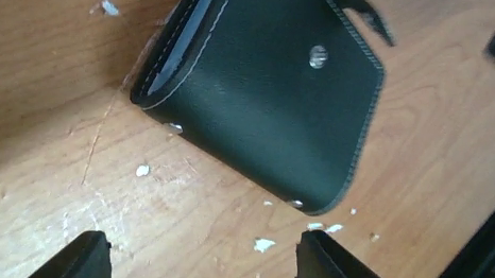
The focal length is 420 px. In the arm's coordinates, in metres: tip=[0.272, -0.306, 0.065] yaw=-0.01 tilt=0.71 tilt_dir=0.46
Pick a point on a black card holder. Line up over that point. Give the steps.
Black card holder: at (259, 71)
Where the gripper would land: (104, 194)
Offset right in the image ≈ 0.047 m
Offset up in the image ≈ 0.039 m
Image right, in the arm's axes = (cos(yaw), sin(yaw)) = (cos(-0.01), sin(-0.01)) = (1.000, -0.010)
Image up, in the arm's axes = (-sin(yaw), cos(yaw)) = (0.010, 1.000)
Move = offset right × image right + offset up × image up = 0.047 × (1.000, -0.010) + 0.039 × (0.010, 1.000) = (0.047, 0.039) m
Goal = tip + move = (0.272, -0.306) + (0.047, 0.039) = (0.319, -0.267) m
Length of the move = √(0.047² + 0.039²) = 0.061 m
Lined up to begin with (within 0.02 m)? 0.061 ≥ 0.02, so no
